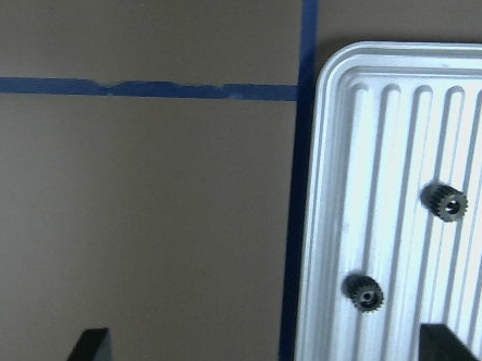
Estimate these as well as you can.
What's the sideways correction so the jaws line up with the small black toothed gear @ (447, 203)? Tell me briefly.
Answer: Around 5.3 inches right.
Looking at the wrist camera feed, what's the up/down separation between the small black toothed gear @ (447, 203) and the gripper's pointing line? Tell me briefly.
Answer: 0.3 inches up in the wrist view.
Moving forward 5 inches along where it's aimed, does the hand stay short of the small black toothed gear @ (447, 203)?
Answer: yes
